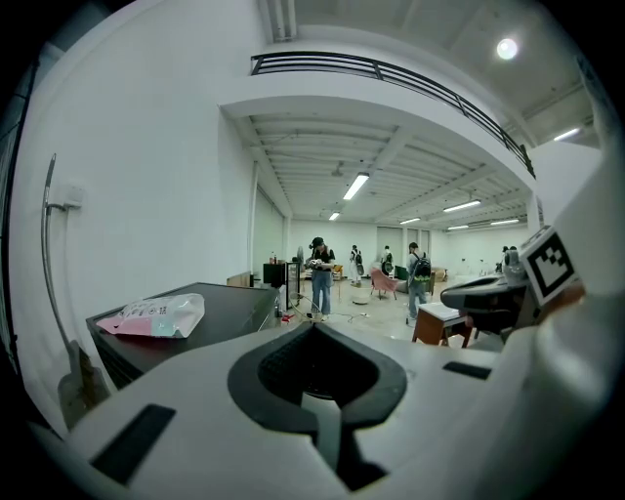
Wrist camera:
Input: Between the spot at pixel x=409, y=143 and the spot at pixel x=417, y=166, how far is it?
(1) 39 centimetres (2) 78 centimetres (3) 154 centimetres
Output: 2
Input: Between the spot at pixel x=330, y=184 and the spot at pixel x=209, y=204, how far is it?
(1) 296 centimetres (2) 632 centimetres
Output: 1
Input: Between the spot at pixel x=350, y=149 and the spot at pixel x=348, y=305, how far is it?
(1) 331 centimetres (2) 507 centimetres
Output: 1
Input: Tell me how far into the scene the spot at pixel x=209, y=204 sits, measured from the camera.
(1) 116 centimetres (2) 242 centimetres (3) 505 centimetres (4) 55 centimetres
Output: 1
